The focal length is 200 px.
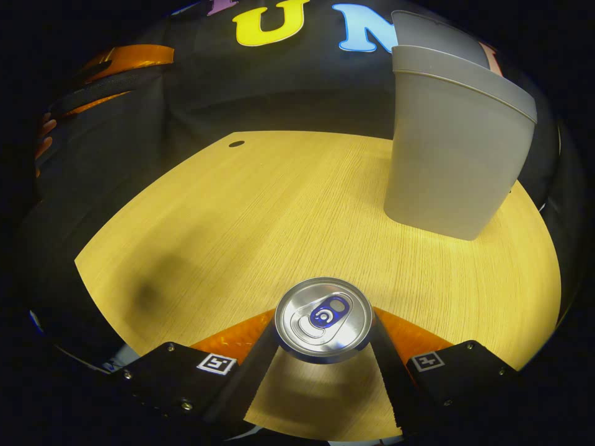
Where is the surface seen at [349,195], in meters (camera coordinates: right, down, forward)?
(0.092, -0.057, 0.339)

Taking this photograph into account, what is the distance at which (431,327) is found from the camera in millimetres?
158

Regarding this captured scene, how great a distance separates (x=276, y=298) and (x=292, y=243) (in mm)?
93

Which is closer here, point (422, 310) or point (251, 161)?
point (422, 310)

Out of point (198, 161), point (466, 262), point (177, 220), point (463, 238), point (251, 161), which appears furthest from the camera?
point (198, 161)

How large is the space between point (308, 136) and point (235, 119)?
34.7 cm

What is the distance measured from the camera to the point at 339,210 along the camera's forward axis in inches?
12.43

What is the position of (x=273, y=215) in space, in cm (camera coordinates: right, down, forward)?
(-4.0, -1.5, 32.5)

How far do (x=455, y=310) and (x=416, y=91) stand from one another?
0.302 meters

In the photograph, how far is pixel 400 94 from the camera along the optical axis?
6.35 inches

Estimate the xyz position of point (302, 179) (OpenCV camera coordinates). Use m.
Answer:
(0.008, -0.100, 0.389)

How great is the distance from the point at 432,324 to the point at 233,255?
0.287 m

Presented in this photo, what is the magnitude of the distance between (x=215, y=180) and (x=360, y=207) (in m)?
0.341

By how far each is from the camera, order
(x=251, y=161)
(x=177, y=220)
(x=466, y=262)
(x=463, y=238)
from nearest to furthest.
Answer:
(x=466, y=262) → (x=463, y=238) → (x=177, y=220) → (x=251, y=161)

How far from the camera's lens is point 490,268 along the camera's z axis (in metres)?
0.188

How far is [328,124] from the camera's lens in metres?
0.577

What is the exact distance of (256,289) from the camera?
0.233 meters

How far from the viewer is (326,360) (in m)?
0.094

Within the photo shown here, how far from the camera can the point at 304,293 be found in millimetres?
127

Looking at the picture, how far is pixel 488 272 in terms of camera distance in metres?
0.185

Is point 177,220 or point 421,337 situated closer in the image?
point 421,337

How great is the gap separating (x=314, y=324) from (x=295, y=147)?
19.81 inches

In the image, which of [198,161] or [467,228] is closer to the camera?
[467,228]
